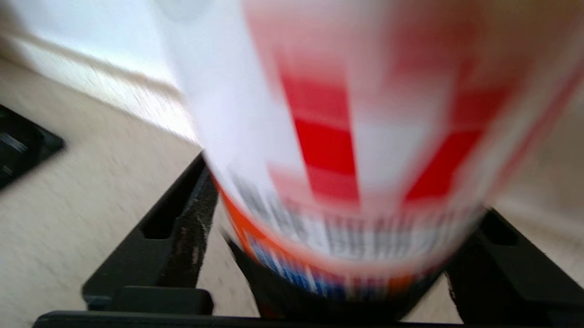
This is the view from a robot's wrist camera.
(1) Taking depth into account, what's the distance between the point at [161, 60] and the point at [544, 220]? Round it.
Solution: around 29 cm
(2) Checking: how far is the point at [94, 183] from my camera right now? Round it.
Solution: around 24 cm
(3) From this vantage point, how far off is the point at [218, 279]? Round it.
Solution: around 18 cm
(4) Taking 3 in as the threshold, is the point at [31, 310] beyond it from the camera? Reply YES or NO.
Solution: YES
